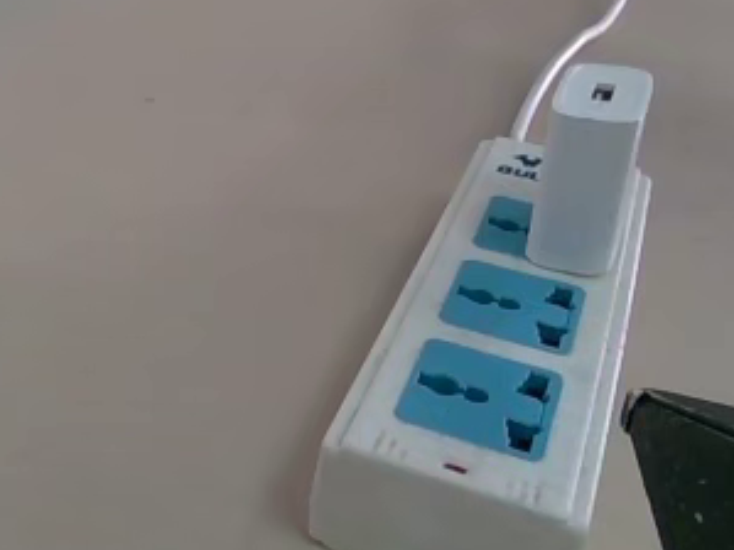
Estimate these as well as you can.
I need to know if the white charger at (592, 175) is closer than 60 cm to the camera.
yes
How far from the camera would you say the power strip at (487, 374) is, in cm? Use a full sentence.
The photo places the power strip at (487, 374) at a depth of 23.0 cm.
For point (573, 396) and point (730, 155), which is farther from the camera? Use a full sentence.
As for point (573, 396) and point (730, 155), the farther away is point (730, 155).
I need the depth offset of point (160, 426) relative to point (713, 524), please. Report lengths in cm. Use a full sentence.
How much farther point (160, 426) is than point (713, 524) from the camera: 16.1 cm.
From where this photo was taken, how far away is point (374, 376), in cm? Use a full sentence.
Along the camera's viewing axis, point (374, 376) is 22.7 cm out.
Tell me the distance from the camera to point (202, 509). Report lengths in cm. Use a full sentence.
Point (202, 509) sits 23.1 cm from the camera.
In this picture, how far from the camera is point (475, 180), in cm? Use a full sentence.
Looking through the camera, point (475, 180) is about 31.1 cm away.
